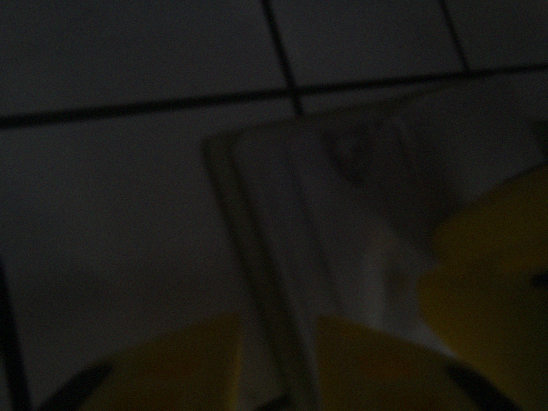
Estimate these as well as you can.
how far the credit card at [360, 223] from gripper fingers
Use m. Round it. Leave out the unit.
0.05
